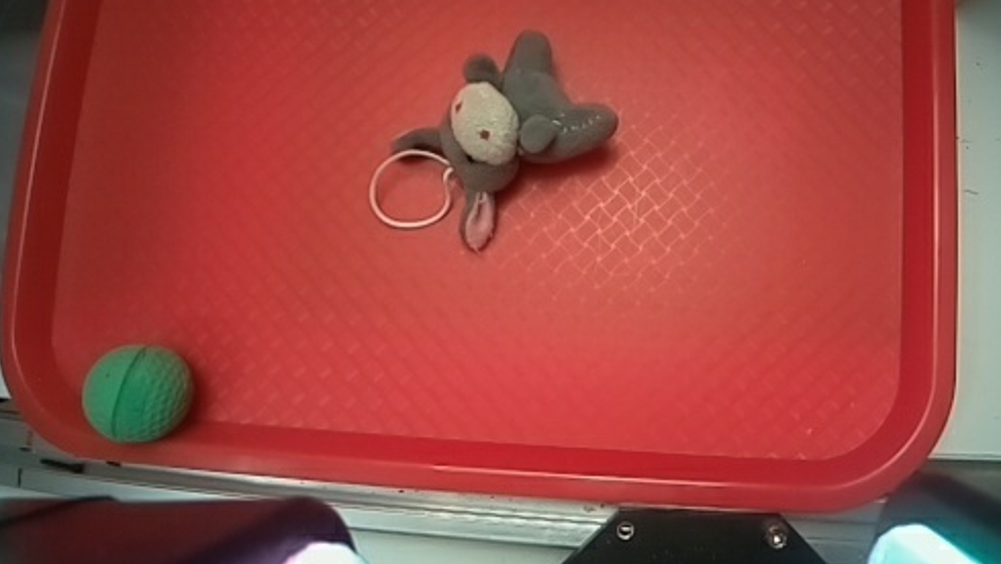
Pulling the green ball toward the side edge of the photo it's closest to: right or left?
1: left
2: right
1
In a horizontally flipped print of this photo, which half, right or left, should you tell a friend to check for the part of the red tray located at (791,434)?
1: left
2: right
1
